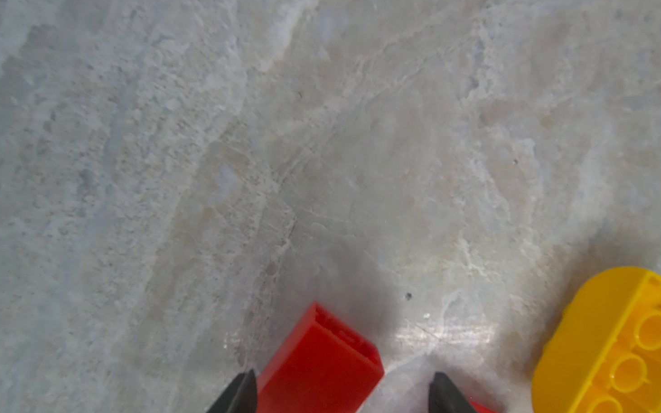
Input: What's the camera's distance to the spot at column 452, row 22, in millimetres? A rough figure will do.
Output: 105 mm
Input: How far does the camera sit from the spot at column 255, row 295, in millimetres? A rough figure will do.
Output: 114 mm
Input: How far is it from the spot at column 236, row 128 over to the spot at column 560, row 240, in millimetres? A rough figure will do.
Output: 128 mm
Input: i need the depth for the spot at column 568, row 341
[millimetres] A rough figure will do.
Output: 108 mm
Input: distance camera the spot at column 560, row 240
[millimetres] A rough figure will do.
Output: 116 mm
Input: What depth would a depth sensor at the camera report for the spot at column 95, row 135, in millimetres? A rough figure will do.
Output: 106 mm
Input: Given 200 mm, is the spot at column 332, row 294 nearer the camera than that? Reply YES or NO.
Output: YES
